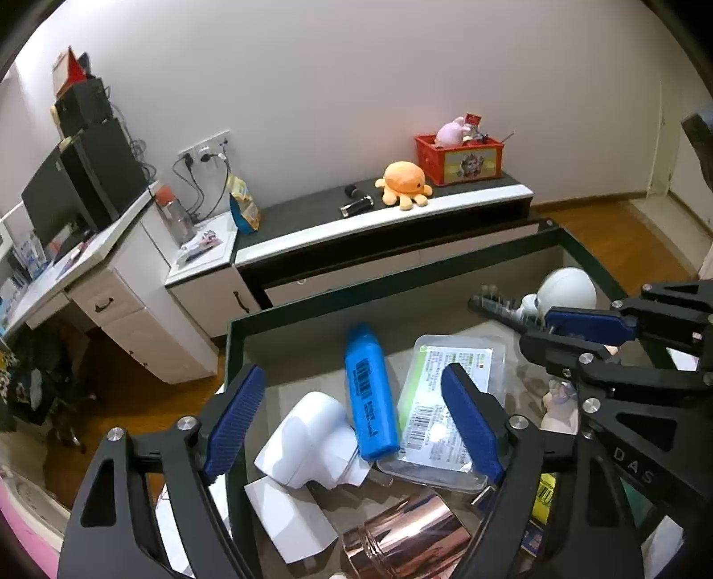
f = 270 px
Of pixel x=303, y=512 and pixel x=376, y=218, which is a longer way from the camera? -> Pixel x=376, y=218
Of pixel x=269, y=72 and pixel x=280, y=356, which is a longer way from the camera? -> Pixel x=269, y=72
Of pixel x=406, y=318 and pixel x=250, y=193, which is a longer way from the camera? -> Pixel x=250, y=193
